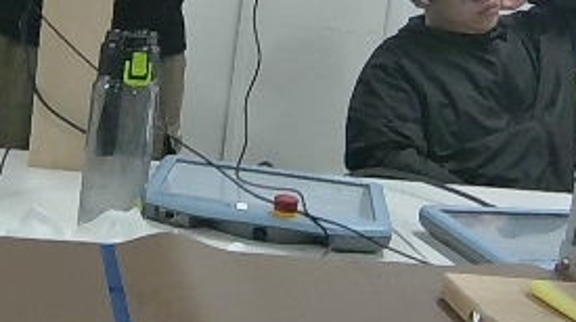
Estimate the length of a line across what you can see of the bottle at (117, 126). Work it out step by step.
Real size ≈ 6.8 cm
Edge pixels: (88, 123), (154, 131)
Size in pixels = √((154 - 88)² + (131 - 123)²) = 66 px
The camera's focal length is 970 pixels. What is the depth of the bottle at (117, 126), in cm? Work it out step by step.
Distance from the camera = focal length · real size / size in pixels = 970 · 6.8 / 66 = 99.9 cm
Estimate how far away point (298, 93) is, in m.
2.752
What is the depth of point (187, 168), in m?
1.309
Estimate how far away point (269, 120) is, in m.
2.750
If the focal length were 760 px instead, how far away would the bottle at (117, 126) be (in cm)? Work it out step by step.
Distance from the camera = focal length · real size / size in pixels = 760 · 6.8 / 66 = 78.3 cm
